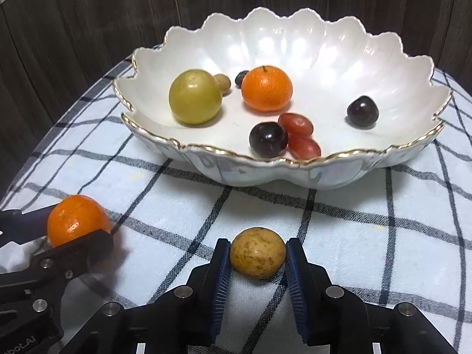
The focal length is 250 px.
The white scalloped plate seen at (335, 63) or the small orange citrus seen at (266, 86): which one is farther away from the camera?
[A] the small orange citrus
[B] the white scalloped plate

[B]

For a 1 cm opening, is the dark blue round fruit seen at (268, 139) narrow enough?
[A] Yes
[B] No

[B]

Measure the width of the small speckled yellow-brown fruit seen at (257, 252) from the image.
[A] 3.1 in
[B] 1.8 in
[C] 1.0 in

[C]

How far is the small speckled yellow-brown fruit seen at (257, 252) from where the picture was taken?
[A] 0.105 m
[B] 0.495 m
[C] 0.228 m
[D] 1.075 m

[A]

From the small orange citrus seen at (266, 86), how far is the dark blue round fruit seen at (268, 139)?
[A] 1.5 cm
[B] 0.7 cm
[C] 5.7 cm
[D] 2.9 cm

[C]

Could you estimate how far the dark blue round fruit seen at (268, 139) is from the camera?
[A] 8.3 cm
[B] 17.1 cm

[B]

